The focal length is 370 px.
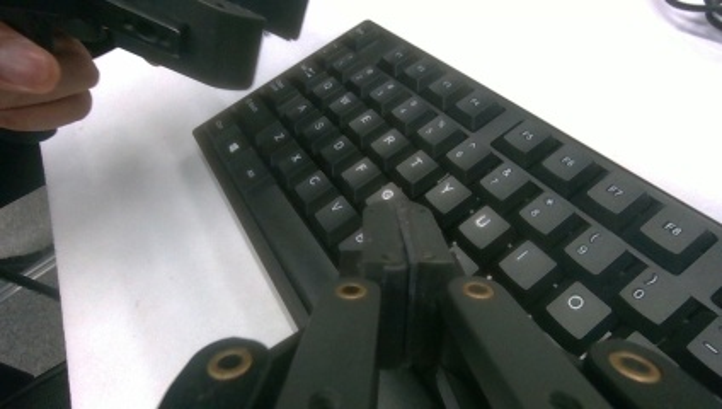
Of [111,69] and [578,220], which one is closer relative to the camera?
[578,220]

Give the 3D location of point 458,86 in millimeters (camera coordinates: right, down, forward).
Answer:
(46, -55, 172)

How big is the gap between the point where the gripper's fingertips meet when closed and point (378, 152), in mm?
57

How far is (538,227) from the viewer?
125 millimetres

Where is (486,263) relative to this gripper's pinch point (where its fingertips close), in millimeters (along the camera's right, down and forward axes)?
(34, 13, 13)

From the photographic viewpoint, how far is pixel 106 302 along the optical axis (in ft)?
0.57

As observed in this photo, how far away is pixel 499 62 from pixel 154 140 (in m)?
0.22

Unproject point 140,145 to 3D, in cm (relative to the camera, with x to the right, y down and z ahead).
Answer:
(-14.3, -3.8, 23.9)

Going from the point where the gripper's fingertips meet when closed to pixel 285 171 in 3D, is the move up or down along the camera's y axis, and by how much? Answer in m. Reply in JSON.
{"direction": "up", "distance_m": 0.022}

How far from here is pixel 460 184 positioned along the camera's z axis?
0.464 feet

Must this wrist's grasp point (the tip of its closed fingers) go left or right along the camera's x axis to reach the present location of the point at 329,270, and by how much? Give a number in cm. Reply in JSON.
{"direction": "left", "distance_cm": 2.0}

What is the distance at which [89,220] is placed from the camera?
21.0cm

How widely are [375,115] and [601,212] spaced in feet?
0.33

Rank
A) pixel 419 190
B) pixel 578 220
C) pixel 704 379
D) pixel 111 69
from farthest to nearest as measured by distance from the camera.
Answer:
pixel 111 69, pixel 419 190, pixel 578 220, pixel 704 379

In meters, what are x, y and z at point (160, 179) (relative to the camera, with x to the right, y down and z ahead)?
(-0.117, -0.014, 0.216)

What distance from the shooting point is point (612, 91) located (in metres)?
0.18

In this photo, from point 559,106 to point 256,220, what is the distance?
15.6 centimetres

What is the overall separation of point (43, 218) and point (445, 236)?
1446 millimetres

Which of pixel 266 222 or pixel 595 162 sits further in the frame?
pixel 266 222

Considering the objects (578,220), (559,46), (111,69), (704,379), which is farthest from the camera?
(111,69)

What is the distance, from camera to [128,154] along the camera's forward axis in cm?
23.7

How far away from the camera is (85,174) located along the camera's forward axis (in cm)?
23.5

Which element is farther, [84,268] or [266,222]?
[84,268]

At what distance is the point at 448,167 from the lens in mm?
151

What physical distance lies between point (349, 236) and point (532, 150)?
7.8 centimetres

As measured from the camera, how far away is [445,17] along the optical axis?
24.7cm

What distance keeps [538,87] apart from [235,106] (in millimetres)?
166
